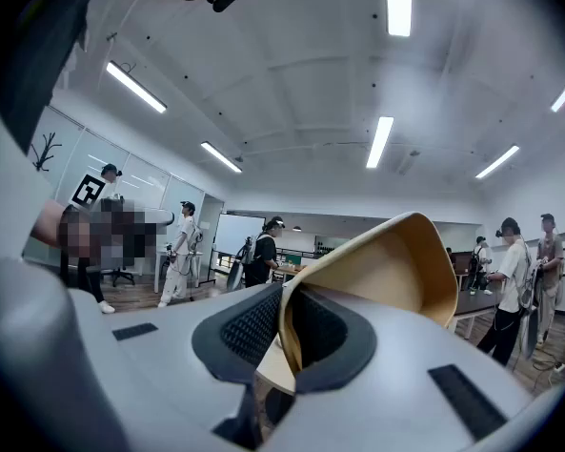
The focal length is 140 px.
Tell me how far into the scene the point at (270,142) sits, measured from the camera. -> 3.53 m.
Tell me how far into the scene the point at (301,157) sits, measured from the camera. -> 3.93 m.
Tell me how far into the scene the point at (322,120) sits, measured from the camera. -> 2.52 m.
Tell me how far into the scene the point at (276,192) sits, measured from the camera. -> 4.38 m.
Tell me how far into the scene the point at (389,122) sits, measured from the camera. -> 1.30 m.
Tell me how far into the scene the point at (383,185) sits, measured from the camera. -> 3.36 m.
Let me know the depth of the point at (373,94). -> 1.60 m.
